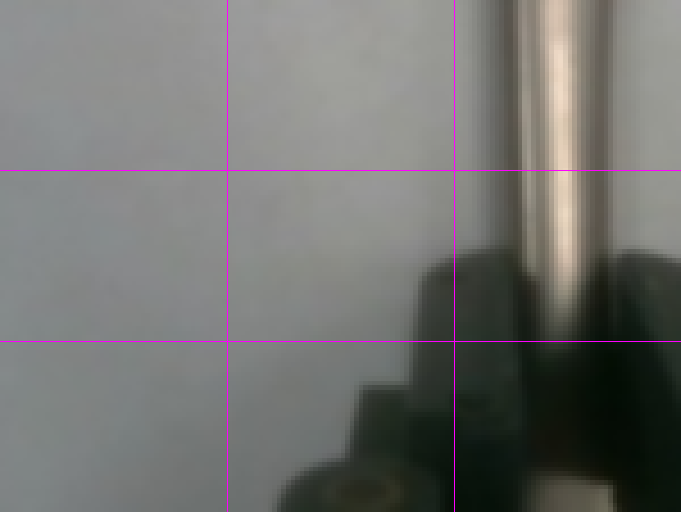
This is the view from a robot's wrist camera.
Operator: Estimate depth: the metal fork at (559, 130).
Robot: From the viewpoint of this photo, the metal fork at (559, 130) is 0.095 m away.
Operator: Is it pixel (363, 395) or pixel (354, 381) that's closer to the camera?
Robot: Comparing how far pixel (363, 395) and pixel (354, 381) are from the camera, the nearer is pixel (363, 395).
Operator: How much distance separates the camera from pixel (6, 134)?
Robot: The camera is separated from pixel (6, 134) by 0.113 m.
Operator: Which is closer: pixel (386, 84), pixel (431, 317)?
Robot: Between pixel (386, 84) and pixel (431, 317), the one more in the foreground is pixel (431, 317).
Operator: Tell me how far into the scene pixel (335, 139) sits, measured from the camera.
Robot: Seen from the camera, pixel (335, 139) lies at a depth of 0.109 m.
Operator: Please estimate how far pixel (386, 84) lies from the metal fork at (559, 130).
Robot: Measured in 3D, the distance from pixel (386, 84) to the metal fork at (559, 130) is 0.022 m.
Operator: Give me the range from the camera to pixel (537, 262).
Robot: The image puts pixel (537, 262) at a depth of 0.091 m.
